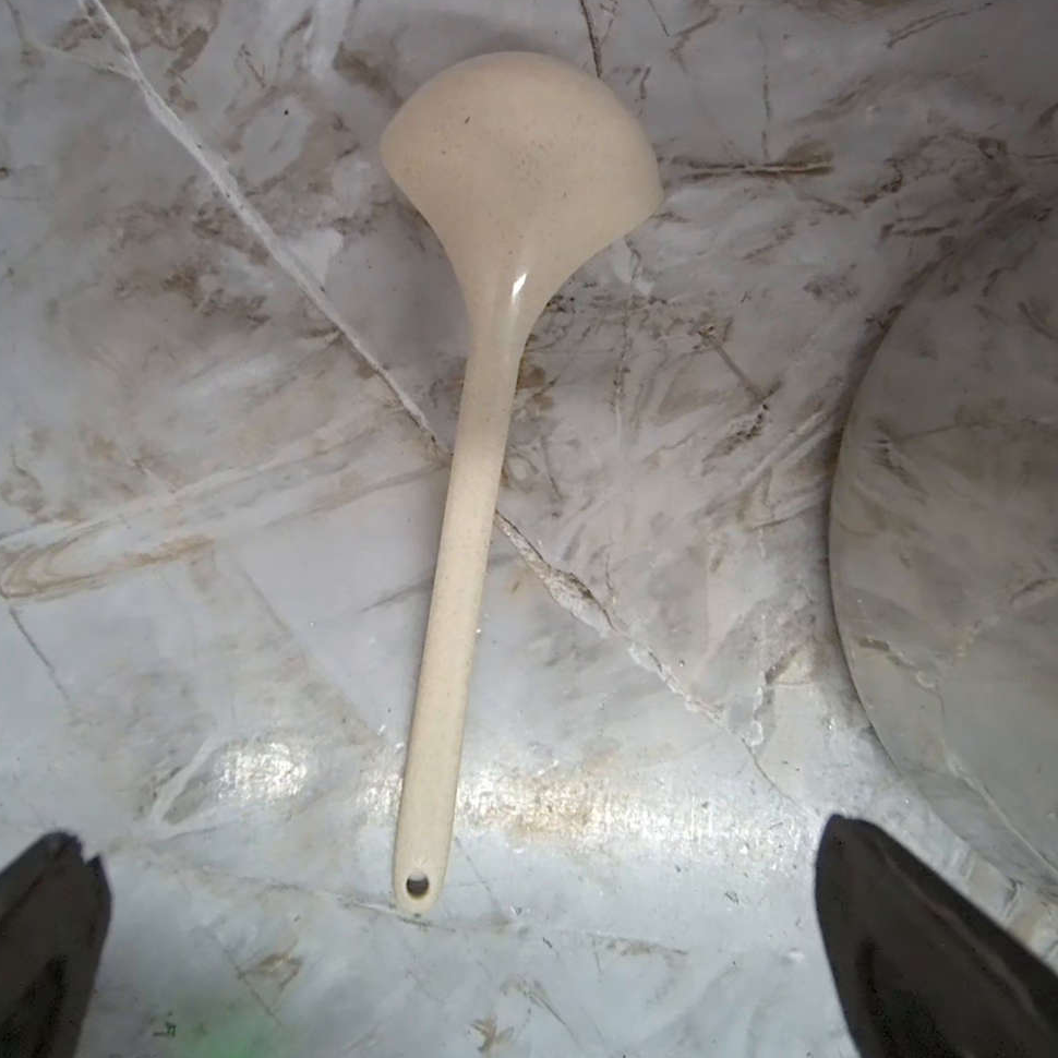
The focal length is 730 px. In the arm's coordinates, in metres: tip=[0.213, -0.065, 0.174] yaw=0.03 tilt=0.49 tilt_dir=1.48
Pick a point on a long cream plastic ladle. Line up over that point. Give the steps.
Long cream plastic ladle: at (475, 448)
Where the gripper would land: (434, 623)
Offset right in the picture ≈ 0.013 m
Offset up in the picture ≈ 0.054 m
Picture right, in the arm's axes = (cos(yaw), sin(yaw)) = (cos(0.03), sin(0.03)) = (1.000, 0.030)
Picture up, in the arm's axes = (-sin(yaw), cos(yaw)) = (-0.030, 1.000)
Move = offset right × picture right + offset up × picture up = 0.013 × (1.000, 0.030) + 0.054 × (-0.030, 1.000) = (0.011, 0.054) m
Target = tip + move = (0.213, -0.065) + (0.011, 0.054) = (0.224, -0.011) m
Length of the move = √(0.011² + 0.054²) = 0.055 m
Lined up to begin with (within 0.02 m)? 0.055 ≥ 0.02, so no
